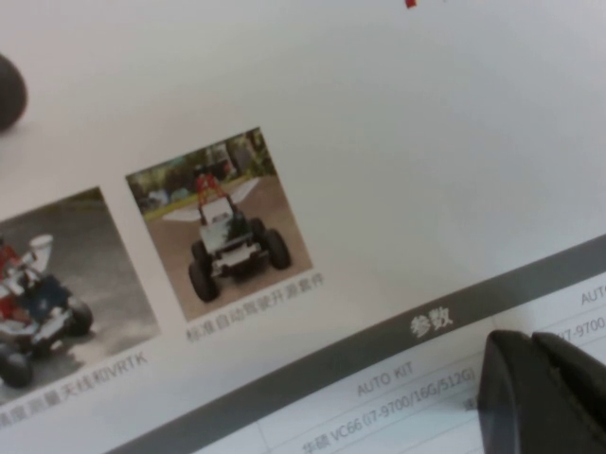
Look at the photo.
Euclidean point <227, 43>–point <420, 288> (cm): 6.2
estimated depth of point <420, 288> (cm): 11.7
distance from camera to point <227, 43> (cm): 11.2
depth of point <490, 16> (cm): 11.9
